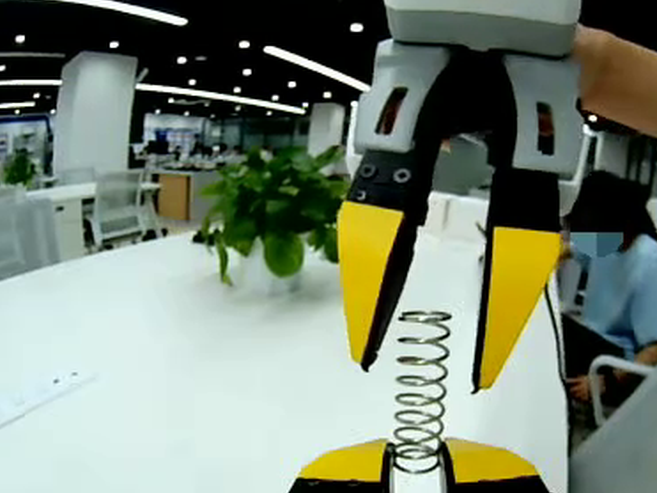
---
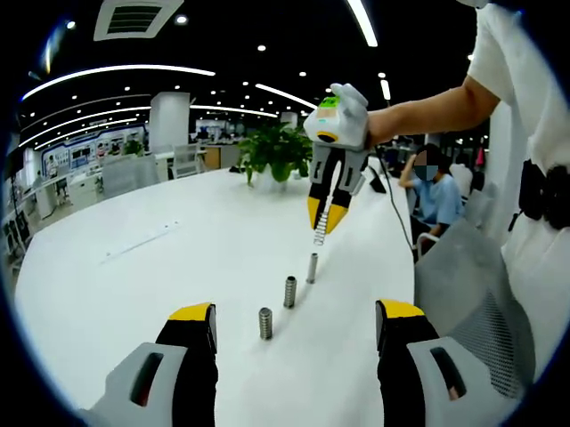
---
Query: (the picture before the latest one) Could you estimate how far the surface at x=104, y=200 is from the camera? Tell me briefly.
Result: Close to 2.600 meters.
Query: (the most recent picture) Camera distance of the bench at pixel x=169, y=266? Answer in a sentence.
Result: Its depth is about 0.311 meters.
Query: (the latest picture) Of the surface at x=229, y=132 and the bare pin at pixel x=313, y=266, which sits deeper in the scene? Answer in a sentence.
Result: It's the surface at x=229, y=132.
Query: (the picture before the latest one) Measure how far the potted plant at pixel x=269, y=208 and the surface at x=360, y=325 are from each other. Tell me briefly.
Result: Just about 0.539 meters.
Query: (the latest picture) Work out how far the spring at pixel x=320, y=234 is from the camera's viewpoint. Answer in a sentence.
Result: The spring at pixel x=320, y=234 sits about 0.285 meters away.
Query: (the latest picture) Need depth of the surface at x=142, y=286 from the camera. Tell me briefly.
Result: Estimated at 0.246 meters.
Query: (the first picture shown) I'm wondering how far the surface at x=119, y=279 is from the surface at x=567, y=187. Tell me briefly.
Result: approx 0.914 meters
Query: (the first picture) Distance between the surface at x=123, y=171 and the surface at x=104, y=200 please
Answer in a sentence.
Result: It comes to 0.283 meters.
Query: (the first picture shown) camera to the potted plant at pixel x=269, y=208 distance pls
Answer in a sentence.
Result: The potted plant at pixel x=269, y=208 sits about 0.631 meters away.
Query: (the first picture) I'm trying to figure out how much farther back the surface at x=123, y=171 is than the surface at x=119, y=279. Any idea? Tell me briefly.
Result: Something like 1.883 meters.
